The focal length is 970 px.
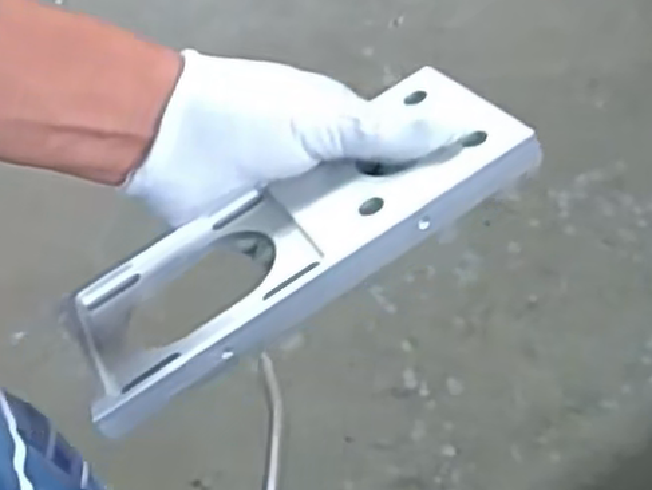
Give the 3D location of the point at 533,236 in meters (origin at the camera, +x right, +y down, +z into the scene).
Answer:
(0.219, -0.009, 1.032)

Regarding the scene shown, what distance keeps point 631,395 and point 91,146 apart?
2.285ft

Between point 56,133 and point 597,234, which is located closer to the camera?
point 56,133

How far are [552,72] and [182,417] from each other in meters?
0.558

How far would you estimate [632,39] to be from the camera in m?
1.104

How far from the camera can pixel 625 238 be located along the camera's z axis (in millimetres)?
1013

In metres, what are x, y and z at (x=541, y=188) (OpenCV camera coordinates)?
(0.231, -0.061, 1.049)

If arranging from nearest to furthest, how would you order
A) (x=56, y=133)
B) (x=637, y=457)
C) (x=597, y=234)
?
(x=56, y=133)
(x=637, y=457)
(x=597, y=234)

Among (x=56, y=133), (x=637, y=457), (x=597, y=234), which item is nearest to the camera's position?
(x=56, y=133)

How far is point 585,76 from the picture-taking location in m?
1.094

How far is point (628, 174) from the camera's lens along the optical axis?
41.12 inches

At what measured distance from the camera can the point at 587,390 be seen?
0.949 m

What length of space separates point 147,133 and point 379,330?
62.9 centimetres

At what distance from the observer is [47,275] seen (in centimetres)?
109.8

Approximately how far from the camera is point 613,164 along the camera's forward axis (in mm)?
1053

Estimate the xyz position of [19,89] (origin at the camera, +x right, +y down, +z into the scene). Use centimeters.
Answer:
(-11.7, -6.0, 37.0)

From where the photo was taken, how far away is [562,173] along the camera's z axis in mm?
1053

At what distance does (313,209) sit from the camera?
0.397 meters

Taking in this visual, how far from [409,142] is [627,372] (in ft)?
2.110

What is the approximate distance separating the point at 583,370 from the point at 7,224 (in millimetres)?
640

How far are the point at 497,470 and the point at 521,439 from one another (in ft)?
0.124

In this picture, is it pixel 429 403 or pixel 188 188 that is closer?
pixel 188 188

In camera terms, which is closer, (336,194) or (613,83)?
(336,194)
